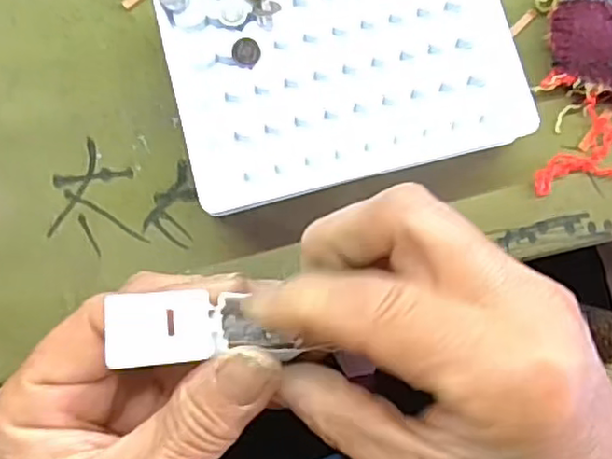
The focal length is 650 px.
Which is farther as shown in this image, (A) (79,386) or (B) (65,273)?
(B) (65,273)

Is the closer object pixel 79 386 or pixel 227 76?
pixel 79 386

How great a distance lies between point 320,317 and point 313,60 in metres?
0.120

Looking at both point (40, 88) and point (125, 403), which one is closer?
point (125, 403)

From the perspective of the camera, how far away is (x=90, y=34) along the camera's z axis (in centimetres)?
27.3

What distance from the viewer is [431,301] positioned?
0.525 ft

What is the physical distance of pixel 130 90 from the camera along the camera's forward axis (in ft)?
0.890

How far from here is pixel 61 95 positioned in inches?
10.63

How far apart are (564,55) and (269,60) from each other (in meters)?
0.121

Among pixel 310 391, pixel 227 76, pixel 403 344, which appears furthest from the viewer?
pixel 227 76

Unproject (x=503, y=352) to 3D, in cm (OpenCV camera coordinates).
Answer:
(4.6, 2.8, 15.0)

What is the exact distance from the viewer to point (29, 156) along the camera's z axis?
26.7 cm

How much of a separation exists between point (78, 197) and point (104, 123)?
0.104 feet

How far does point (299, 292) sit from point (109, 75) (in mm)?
151

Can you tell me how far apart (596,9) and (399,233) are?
0.521ft

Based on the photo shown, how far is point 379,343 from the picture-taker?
158 mm

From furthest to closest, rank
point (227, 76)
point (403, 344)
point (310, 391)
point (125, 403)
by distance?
point (227, 76), point (125, 403), point (310, 391), point (403, 344)

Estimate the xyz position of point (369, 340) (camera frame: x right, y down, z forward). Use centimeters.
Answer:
(1.6, 2.7, 15.9)

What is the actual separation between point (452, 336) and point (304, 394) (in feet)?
0.174

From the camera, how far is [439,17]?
251mm

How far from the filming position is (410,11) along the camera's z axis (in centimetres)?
25.1

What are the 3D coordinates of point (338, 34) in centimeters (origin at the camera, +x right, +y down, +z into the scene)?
(1.3, -7.6, 25.0)

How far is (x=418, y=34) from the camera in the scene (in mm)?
250
